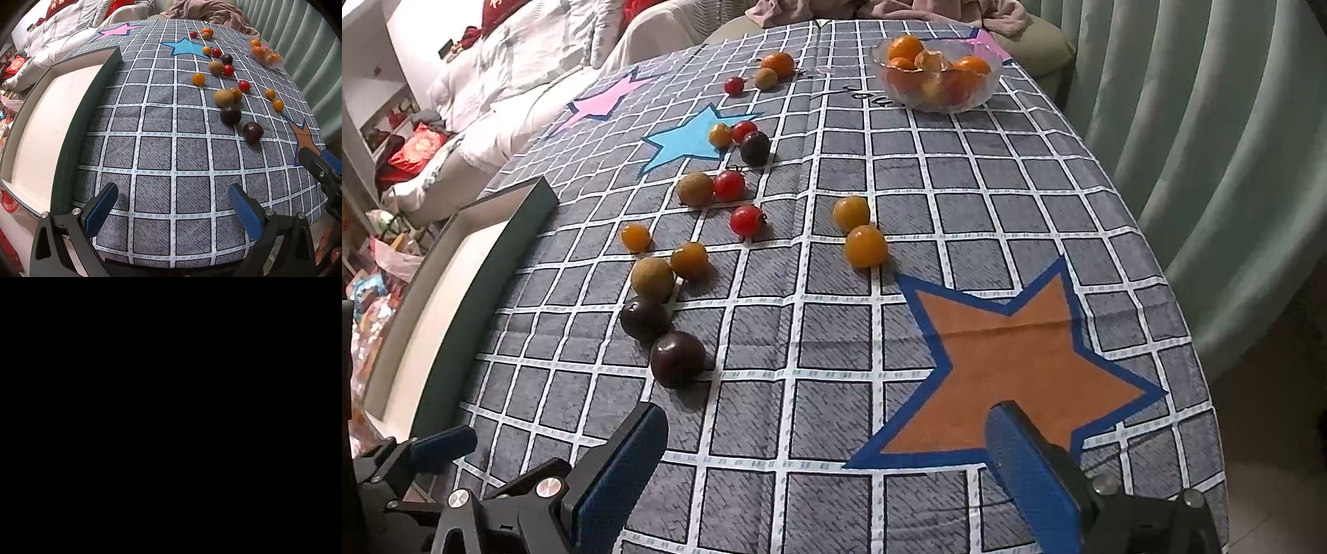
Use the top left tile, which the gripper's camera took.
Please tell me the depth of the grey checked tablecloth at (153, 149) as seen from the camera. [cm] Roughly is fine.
14 cm.
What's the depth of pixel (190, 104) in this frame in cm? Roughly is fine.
17 cm.
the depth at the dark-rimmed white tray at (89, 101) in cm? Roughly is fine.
14 cm.
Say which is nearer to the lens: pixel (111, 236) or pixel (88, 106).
Pixel (111, 236).
